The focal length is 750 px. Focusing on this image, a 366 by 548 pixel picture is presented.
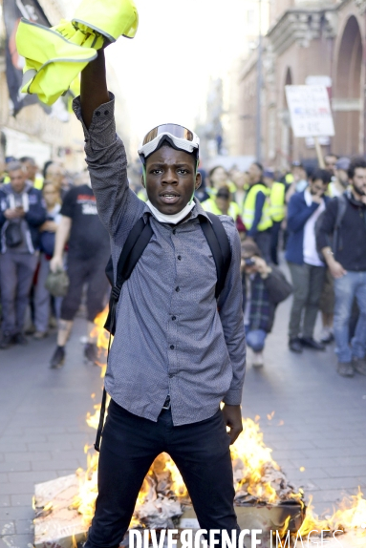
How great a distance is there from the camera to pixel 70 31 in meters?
2.45

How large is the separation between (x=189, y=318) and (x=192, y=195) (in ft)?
1.57

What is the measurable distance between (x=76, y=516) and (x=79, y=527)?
136mm

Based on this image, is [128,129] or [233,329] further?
[128,129]

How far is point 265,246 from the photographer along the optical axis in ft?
40.4

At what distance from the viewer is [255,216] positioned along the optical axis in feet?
38.7

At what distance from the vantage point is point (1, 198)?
345 inches

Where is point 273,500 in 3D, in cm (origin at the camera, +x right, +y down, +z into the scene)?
(46, 114, 375)

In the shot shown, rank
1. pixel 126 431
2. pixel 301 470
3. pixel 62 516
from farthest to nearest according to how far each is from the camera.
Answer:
pixel 301 470 > pixel 62 516 > pixel 126 431

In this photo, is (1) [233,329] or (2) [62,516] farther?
(2) [62,516]

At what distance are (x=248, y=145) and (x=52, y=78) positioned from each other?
58.7m

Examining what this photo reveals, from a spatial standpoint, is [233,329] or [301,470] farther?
[301,470]

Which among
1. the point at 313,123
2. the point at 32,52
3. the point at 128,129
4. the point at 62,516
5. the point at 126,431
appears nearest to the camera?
the point at 32,52

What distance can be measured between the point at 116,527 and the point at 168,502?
3.01 feet

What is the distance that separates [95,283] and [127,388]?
4840 millimetres

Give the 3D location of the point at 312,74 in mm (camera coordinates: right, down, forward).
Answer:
(4790, -7343, 27429)

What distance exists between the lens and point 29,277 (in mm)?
8907

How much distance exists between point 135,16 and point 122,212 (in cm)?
75

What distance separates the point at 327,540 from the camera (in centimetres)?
352

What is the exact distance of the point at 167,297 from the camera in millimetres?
2792

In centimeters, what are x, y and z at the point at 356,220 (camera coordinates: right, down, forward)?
(174, -54, 747)

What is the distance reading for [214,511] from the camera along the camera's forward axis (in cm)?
284

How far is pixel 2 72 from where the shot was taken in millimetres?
27636
